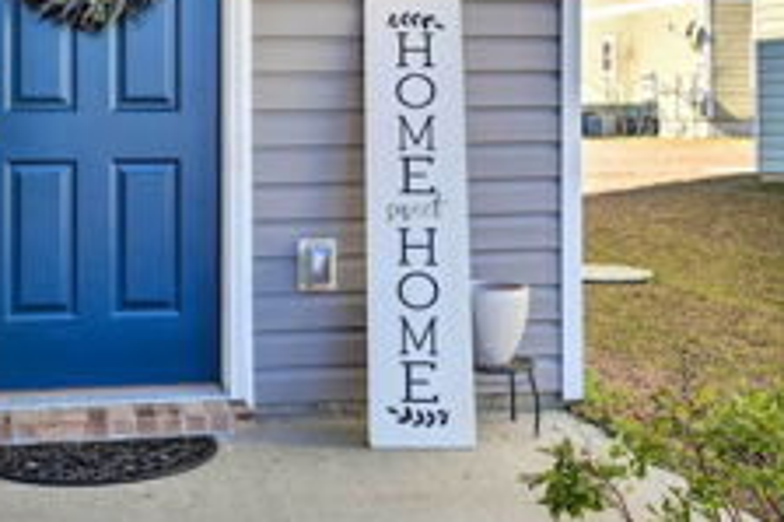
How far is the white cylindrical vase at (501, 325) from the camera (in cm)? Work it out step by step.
Endpoints: (501, 283), (501, 367)
True size: about 26.0 cm
Size in the image = 367 - 283 = 84 px
Focal length: about 1140 px
Depth = focal length * true size / size in the image = 1140 * 26.0 / 84 = 352.9 cm
